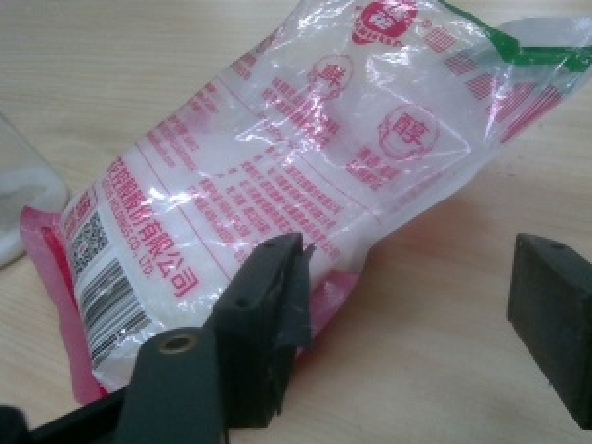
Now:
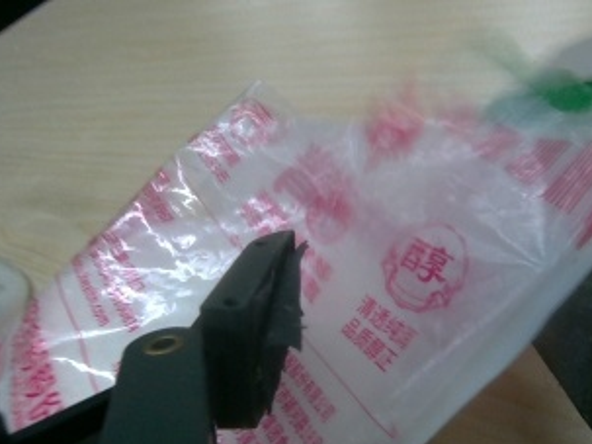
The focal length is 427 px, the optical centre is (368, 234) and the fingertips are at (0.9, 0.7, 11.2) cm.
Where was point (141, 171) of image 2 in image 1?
[162, 113]
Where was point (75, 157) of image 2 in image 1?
[100, 100]
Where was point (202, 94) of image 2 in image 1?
[214, 62]
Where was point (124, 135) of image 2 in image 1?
[146, 87]
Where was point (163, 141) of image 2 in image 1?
[183, 94]
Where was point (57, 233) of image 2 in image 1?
[89, 155]
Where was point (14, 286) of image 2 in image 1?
[56, 188]
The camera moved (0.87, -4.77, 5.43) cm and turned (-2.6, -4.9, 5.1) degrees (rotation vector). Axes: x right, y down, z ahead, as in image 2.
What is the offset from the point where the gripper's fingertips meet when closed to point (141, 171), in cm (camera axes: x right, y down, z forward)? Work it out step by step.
Match in image 1: (162, 113)
Lens distortion: small
Corrected for the turn = (162, 113) rotated by (2.6, 4.9, -5.1) degrees = (193, 114)
Parallax in y = 114 - 171 = -57 px
Pixels from centre = 114 - 234 = -120 px
Depth = (focal length · move down - pixels from centre · move ahead) / parallax = (427 · (-4.77) - (-120) · 5.43) / (-57) = (-2036.79 - (-651.6)) / (-57) = -1385.19 / (-57) = 24.3 cm
Right of the camera = (x - centre x) · depth / focal length = (141 - 368) · 24.3 / 427 = -12.9 cm
Down from the camera = (y - centre y) · depth / focal length = (171 - 234) · 24.3 / 427 = -3.6 cm
Offset = (right, down, depth) - fingertips = (-12.9, -3.6, 24.3) - (0.9, 0.7, 11.2) = (-13.8, -4.3, 13.1) cm
Is that point where the fingertips would close? no
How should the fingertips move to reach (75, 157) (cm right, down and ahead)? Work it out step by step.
Match in image 1: (100, 100)
Lens distortion: small
Corrected for the turn = (100, 100) rotated by (2.6, 4.9, -5.1) degrees = (134, 108)
Parallax in x = 134 - 75 = 59 px
Pixels from centre = 134 - 368 = -234 px
Depth = (focal length · move right - pixels from centre · move ahead) / parallax = (427 · 0.87 - (-234) · 5.43) / 59 = (371.49 - (-1270.62)) / 59 = 1642.11 / 59 = 27.8 cm
Right of the camera ≈ -19.3 cm
Down from the camera ≈ -5.1 cm
Offset = (right, down, depth) - fingertips = (-19.3, -5.1, 27.8) - (0.9, 0.7, 11.2) = (-20.2, -5.8, 16.6) cm
Is that point where the fingertips would close? no
